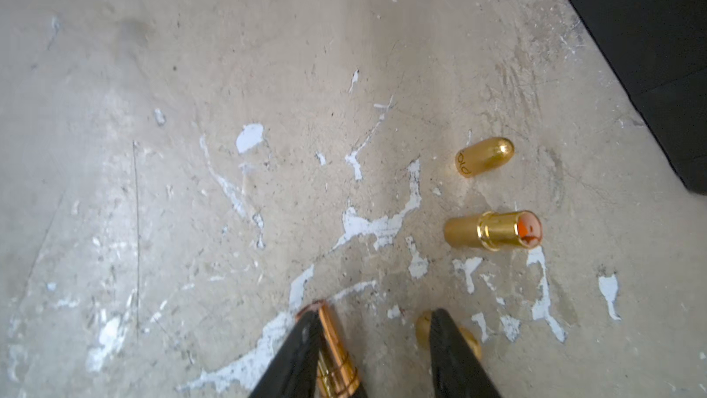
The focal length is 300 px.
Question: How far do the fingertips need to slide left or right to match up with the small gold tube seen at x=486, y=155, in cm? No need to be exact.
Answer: Best guess: 7 centimeters right.

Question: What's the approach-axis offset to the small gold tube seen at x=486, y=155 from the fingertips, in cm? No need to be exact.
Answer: It's 10 centimeters.

